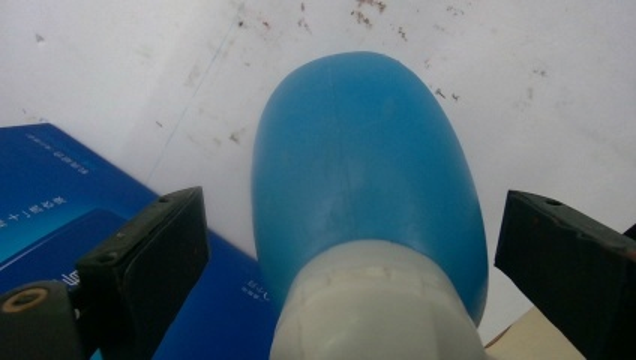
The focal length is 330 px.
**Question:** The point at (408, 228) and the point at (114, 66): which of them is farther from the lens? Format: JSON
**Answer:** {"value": "point at (114, 66)"}

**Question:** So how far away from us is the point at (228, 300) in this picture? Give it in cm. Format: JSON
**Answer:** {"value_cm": 21.4}

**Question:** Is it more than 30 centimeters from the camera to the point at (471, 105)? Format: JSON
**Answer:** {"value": false}

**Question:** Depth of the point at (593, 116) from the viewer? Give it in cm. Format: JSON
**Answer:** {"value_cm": 20.9}

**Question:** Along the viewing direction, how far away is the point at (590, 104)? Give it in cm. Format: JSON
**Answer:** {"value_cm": 20.7}

